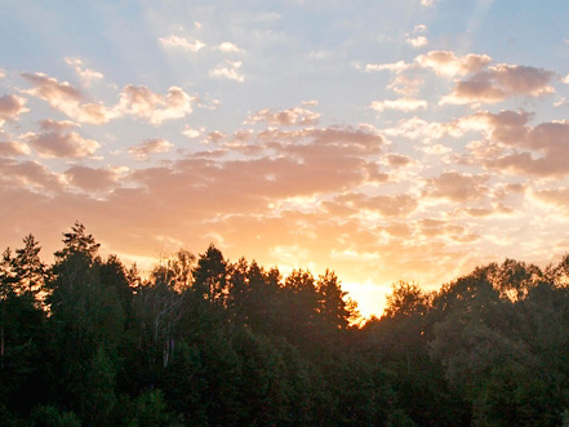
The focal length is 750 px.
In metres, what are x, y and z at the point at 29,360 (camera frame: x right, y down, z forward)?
(-18.59, 11.06, 61.51)

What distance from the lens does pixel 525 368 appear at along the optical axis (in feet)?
125

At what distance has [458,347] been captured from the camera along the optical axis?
48109mm

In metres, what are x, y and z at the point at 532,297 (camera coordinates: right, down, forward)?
(14.86, 5.11, 43.53)

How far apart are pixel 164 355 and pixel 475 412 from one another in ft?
128

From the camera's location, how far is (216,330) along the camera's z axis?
8175 centimetres

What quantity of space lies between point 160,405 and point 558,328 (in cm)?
3696

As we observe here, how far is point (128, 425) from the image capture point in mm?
60596

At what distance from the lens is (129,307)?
8359 centimetres

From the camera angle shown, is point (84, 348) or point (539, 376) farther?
point (84, 348)

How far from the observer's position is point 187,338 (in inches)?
3136

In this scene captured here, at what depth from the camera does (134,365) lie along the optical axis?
7329 centimetres

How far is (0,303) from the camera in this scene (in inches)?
2338

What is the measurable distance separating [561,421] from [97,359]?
38.0m

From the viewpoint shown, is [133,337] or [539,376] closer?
[539,376]

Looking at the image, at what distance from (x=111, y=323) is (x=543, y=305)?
4034cm

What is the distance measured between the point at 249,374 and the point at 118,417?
1954 cm

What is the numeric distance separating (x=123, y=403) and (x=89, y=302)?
10.0 meters

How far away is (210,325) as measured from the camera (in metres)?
83.0

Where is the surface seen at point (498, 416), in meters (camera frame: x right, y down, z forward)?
(11.52, 10.95, 39.37)
